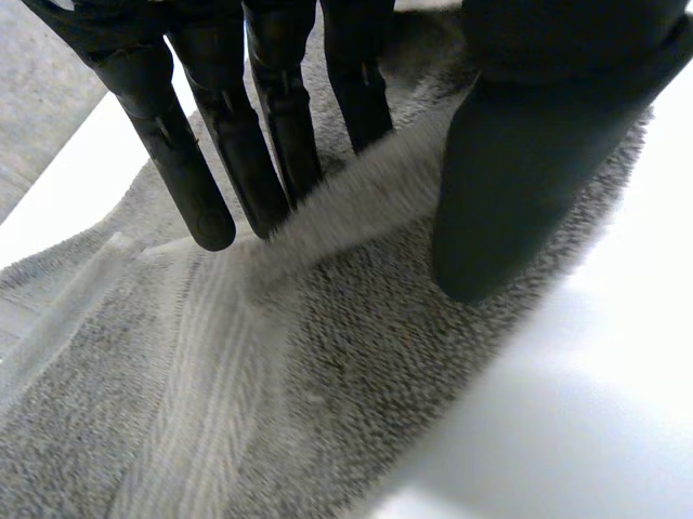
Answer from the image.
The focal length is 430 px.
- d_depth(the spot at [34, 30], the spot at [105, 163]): 140 millimetres
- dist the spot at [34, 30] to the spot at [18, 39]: 25 millimetres
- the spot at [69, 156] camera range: 559 millimetres
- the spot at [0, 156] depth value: 559 millimetres
